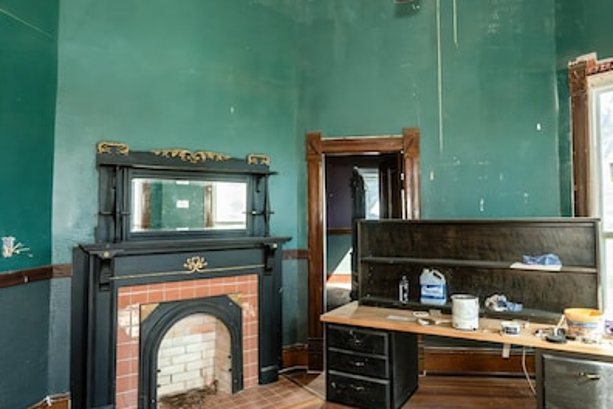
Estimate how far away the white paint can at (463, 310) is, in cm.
281.6
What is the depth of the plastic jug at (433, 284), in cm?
334.6
